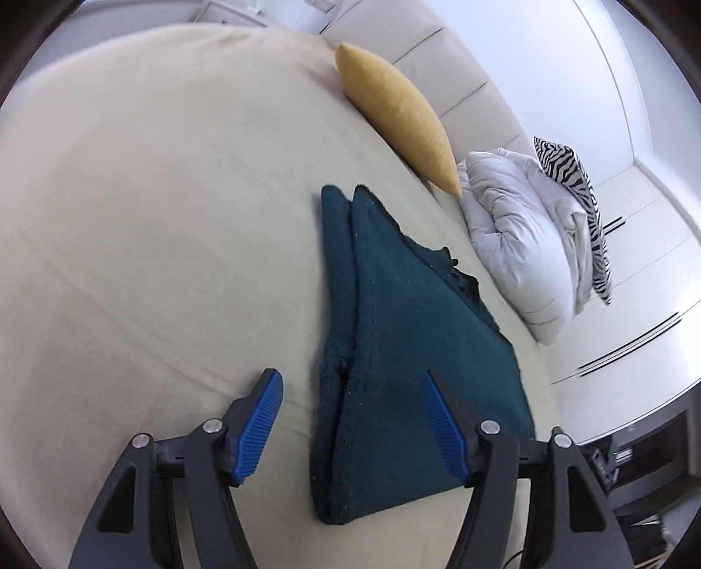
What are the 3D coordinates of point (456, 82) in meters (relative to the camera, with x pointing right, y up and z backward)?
(0.631, 1.325, -1.125)

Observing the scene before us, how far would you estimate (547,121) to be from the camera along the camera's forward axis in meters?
1.23

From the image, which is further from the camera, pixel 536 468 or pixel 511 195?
pixel 511 195

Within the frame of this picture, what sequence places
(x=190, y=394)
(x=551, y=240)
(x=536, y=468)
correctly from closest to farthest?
(x=536, y=468) < (x=190, y=394) < (x=551, y=240)

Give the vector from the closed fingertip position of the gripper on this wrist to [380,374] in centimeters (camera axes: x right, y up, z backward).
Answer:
(1.9, -1.0, -3.4)

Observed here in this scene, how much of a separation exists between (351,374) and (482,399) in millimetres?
211

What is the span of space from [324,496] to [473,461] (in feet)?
0.27

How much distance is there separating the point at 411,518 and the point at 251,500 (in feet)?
0.40

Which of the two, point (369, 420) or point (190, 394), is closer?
point (190, 394)

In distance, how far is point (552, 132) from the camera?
50.43 inches

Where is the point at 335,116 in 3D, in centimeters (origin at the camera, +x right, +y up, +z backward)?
(-2.5, 29.4, -35.3)

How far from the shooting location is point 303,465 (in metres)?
0.11

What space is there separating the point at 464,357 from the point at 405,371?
0.380ft

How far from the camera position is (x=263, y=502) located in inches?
3.49

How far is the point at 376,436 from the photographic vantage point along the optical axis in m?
0.14

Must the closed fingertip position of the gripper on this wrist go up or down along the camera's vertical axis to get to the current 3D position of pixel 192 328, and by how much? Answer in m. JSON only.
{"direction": "up", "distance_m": 0.024}

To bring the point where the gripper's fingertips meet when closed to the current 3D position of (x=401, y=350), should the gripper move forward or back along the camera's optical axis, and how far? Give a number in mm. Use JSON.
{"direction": "forward", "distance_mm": 59}

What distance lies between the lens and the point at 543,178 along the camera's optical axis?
2.062 ft

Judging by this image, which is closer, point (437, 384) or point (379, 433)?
point (437, 384)

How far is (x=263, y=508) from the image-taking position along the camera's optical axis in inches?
3.42

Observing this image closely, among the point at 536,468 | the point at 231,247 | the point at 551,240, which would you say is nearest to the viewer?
the point at 536,468

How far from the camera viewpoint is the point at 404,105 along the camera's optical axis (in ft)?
1.41

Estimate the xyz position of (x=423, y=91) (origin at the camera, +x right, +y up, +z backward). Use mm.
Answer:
(430, 1268, -1213)

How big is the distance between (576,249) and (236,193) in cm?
86.9

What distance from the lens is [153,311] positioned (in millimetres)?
91

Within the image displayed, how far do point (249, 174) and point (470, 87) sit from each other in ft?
5.72

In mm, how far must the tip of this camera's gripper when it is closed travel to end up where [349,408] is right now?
22
